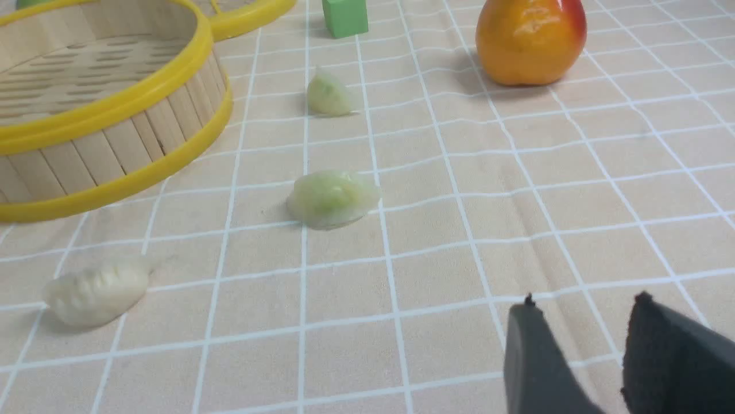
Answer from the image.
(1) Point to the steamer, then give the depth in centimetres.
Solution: column 144, row 133, 34.0cm
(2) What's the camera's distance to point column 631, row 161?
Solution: 32.9cm or so.
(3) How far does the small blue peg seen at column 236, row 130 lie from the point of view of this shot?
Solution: I can't find the small blue peg in this picture.
